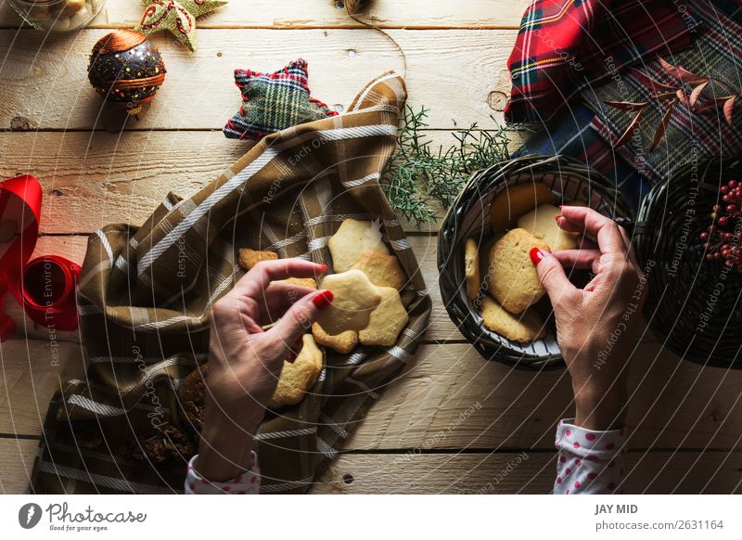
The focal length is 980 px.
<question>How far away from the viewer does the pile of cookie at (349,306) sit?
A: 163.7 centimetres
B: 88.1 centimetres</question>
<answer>B</answer>
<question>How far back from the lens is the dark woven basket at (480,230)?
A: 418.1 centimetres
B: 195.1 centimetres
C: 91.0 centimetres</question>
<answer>C</answer>
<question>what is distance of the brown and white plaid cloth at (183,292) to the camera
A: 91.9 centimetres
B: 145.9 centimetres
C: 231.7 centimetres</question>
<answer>A</answer>
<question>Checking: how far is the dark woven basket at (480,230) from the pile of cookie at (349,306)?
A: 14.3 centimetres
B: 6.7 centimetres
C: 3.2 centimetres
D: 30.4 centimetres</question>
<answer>A</answer>
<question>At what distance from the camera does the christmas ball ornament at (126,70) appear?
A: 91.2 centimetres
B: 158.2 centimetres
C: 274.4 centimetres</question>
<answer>A</answer>
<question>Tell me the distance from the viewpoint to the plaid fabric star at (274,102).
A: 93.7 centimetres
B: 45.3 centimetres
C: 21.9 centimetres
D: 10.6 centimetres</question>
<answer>A</answer>
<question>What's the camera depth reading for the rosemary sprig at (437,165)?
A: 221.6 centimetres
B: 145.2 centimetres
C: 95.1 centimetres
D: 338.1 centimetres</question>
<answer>C</answer>
